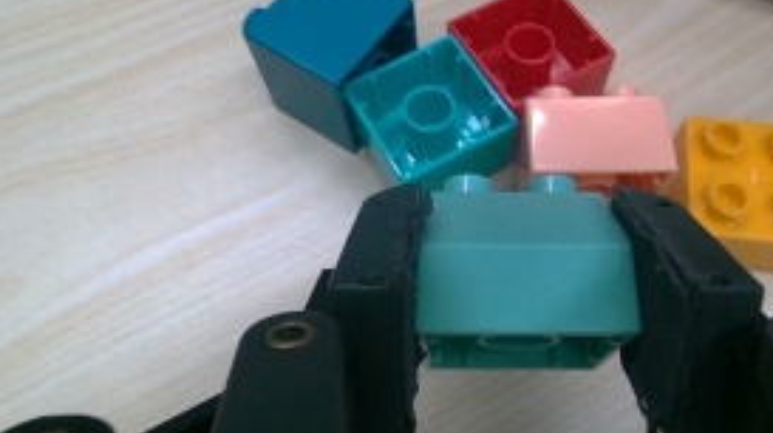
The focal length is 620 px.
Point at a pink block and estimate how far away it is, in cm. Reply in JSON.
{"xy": [598, 137], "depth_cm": 13.4}
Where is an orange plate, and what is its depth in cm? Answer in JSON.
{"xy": [754, 191], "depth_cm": 14.2}
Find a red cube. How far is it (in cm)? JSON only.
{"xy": [536, 38], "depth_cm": 16.2}
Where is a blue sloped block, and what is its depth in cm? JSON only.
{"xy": [324, 58], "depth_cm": 14.4}
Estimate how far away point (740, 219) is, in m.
0.137
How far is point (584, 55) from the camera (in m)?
0.162
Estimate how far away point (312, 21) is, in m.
0.148
